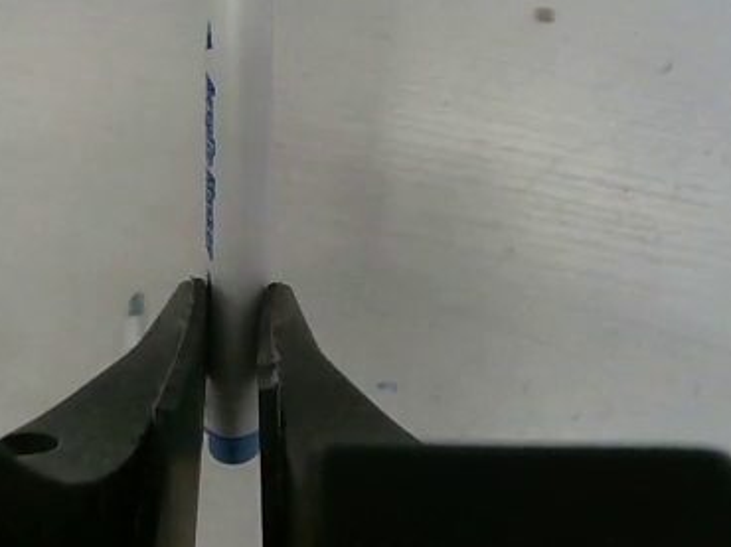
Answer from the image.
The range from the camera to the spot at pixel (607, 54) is 27 cm.
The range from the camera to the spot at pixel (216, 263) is 14 cm.
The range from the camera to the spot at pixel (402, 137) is 28 cm.
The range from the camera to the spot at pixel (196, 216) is 29 cm.
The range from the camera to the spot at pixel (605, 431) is 28 cm.
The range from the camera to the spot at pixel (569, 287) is 28 cm.
